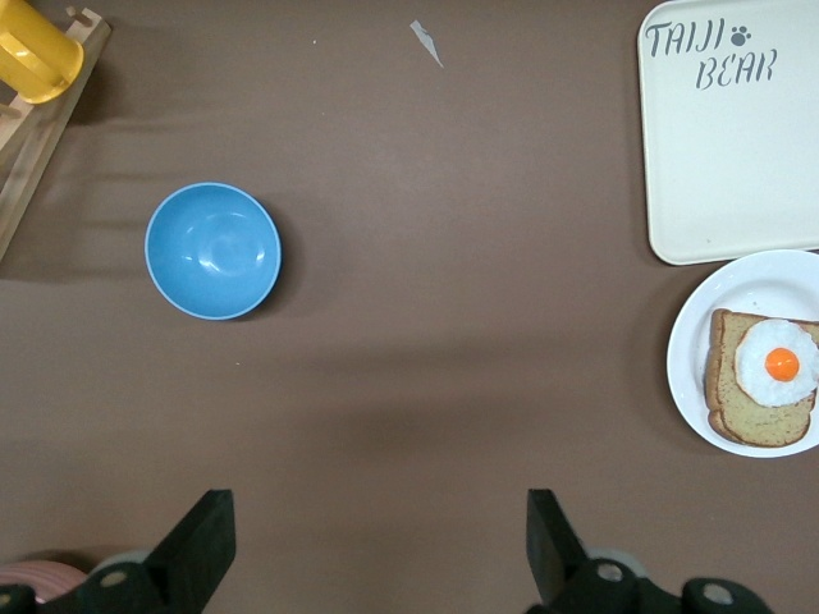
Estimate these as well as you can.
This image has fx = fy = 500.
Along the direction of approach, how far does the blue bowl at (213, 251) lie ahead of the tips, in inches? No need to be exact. 14 inches.
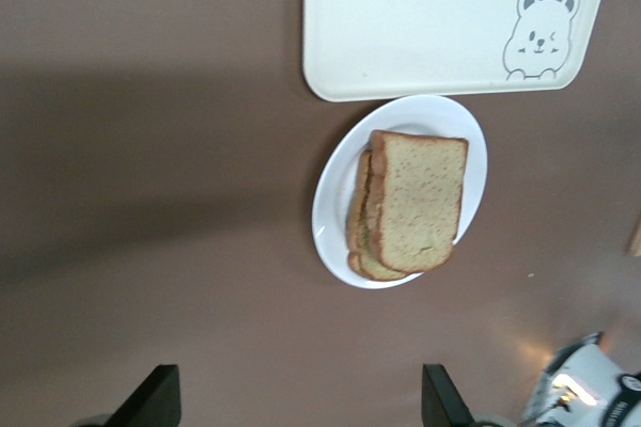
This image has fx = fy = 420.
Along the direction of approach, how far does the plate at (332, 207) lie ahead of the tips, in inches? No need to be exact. 11 inches.
